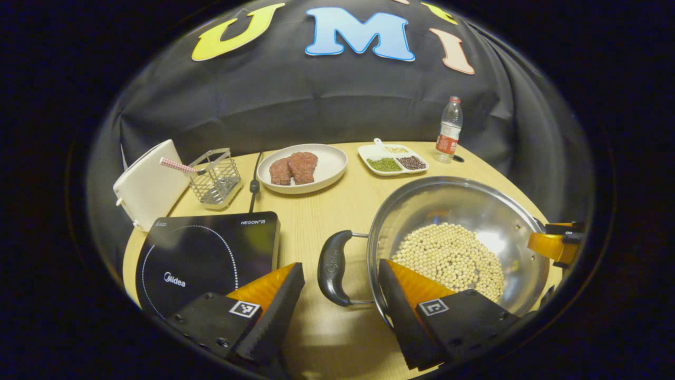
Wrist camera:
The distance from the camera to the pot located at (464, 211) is 22 cm.
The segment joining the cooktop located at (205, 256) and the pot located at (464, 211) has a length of 38 cm.
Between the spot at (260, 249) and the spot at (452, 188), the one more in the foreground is the spot at (260, 249).
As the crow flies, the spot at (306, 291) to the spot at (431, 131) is 69 cm.
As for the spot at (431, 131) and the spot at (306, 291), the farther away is the spot at (431, 131).
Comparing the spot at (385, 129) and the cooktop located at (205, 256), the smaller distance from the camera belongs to the cooktop located at (205, 256).
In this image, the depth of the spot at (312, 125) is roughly 50 cm.
